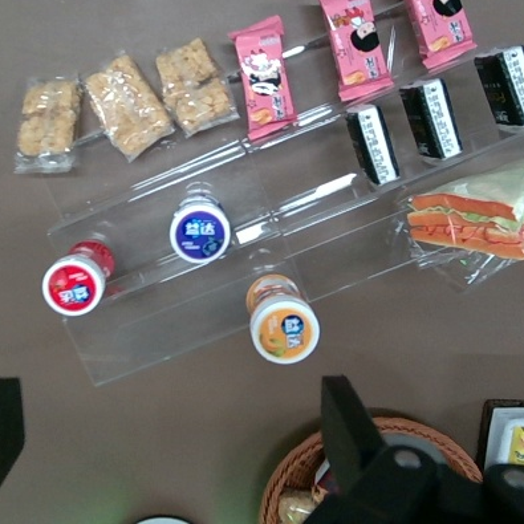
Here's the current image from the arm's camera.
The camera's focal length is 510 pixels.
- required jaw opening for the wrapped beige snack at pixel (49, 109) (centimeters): 6.4
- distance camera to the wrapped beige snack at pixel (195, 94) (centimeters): 56.6
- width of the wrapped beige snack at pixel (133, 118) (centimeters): 7.1
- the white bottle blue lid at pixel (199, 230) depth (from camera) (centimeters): 46.4
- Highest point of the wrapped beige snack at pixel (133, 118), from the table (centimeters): 5.3
